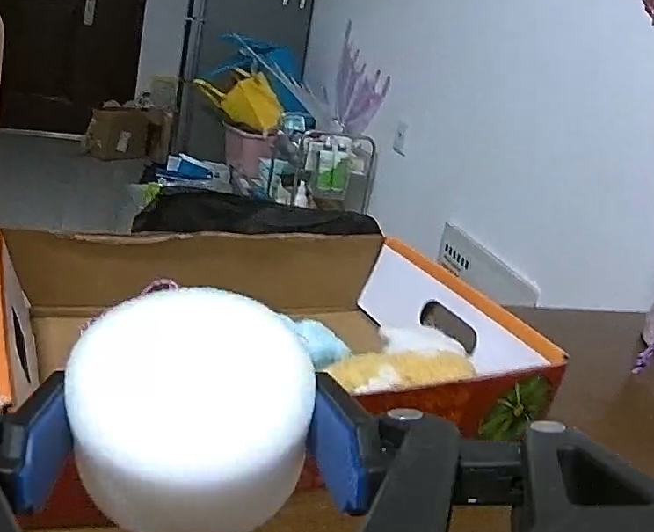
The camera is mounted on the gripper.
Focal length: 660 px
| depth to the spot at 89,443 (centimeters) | 12.0 |
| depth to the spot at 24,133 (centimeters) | 428.4 |
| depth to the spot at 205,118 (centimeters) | 291.1 |
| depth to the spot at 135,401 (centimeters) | 12.3 |
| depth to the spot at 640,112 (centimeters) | 100.3 |
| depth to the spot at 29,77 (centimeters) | 415.8 |
